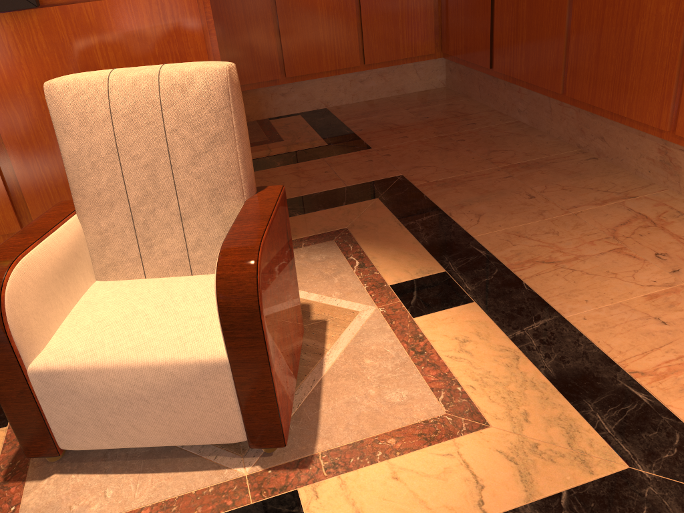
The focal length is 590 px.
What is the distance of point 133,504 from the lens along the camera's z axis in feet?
5.00

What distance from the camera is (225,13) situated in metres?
4.14

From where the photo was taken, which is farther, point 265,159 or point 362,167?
point 265,159

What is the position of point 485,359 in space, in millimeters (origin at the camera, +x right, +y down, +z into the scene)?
(459, 402, 1887)

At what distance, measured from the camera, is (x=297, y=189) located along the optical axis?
327cm

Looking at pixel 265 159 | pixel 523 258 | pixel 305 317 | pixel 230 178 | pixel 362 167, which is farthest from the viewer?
pixel 265 159

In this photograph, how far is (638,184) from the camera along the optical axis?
2915 millimetres

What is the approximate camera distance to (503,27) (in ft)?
12.5

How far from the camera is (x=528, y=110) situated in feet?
12.6

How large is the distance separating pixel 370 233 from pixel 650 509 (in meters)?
1.61

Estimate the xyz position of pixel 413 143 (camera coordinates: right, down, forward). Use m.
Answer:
(0.45, -0.57, 3.76)

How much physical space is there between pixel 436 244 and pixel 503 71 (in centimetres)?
186

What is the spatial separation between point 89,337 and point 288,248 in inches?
23.9

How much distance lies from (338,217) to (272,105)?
6.41ft

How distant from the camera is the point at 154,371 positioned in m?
1.48

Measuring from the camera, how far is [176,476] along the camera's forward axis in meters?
1.59

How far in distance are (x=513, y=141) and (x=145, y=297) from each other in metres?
2.63

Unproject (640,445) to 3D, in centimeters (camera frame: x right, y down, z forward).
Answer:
(77, 55, 153)

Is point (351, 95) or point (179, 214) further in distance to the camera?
point (351, 95)

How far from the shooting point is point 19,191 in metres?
2.17

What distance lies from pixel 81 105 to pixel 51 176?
63 cm

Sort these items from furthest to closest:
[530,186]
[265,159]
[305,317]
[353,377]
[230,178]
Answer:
[265,159] > [530,186] > [305,317] > [353,377] > [230,178]

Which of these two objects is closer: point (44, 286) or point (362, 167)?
point (44, 286)
